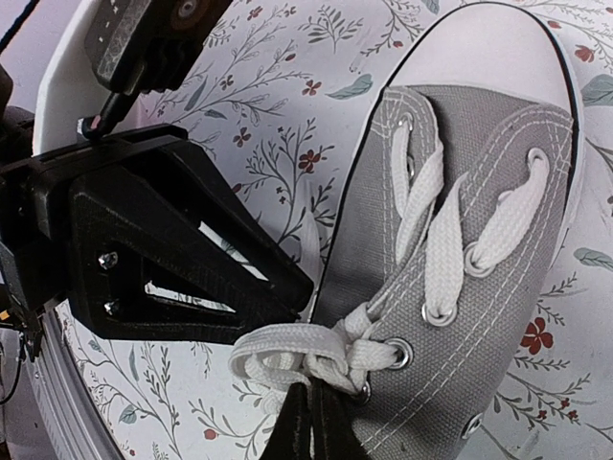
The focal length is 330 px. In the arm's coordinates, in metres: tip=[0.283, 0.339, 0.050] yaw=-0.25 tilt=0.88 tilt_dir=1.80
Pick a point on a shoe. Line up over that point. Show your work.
Shoe: pixel (461, 198)
Where the gripper would land: (360, 376)
Offset right in the image ≈ 0.051 m
Offset up in the image ≈ 0.051 m
Image right, in the arm's axes = (cos(yaw), sin(yaw)) = (cos(-0.25), sin(-0.25)) = (0.969, -0.247)
Image up, in the arm's axes = (-sin(yaw), cos(yaw)) = (0.247, 0.969)
Move = offset right * image right + offset up * image up = 0.051 * (0.969, -0.247) + 0.051 * (0.247, 0.969) = (0.062, 0.037) m
Goal = tip + move = (0.283, 0.339) + (0.062, 0.037) = (0.345, 0.376) m
Length of the move = sqrt(0.062^2 + 0.037^2) = 0.072 m
Already lined up (within 0.02 m)? 0.072 >= 0.02, so no
